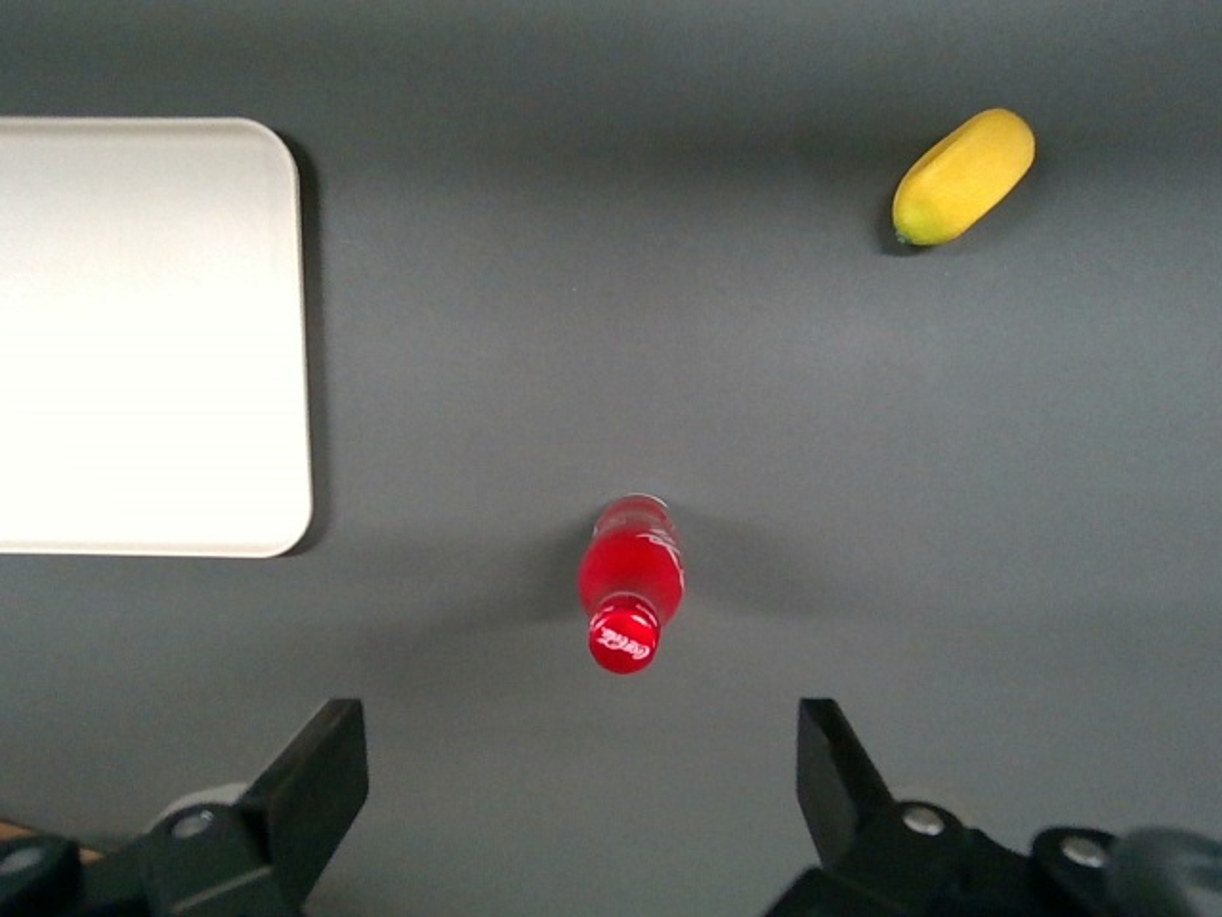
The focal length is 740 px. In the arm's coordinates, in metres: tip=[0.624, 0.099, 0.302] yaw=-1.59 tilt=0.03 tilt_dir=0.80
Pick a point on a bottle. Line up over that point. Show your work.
Bottle: at (631, 577)
Where the gripper would land: (618, 490)
Offset right in the image ≈ 0.009 m
Offset up in the image ≈ -0.016 m
Image right, in the arm's axes = (cos(yaw), sin(yaw)) = (cos(-1.59), sin(-1.59)) = (-0.019, -1.000)
Image up, in the arm's axes = (-sin(yaw), cos(yaw)) = (1.000, -0.019)
Move = offset right · image right + offset up · image up = 0.009 · (-0.019, -1.000) + (-0.016) · (1.000, -0.019) = (-0.016, -0.009) m
Target = tip + move = (0.624, 0.099) + (-0.016, -0.009) = (0.608, 0.090) m
Distance to move = √((-0.016)² + (-0.009)²) = 0.018 m
Already lined up (within 0.02 m)? 0.018 < 0.02, so yes
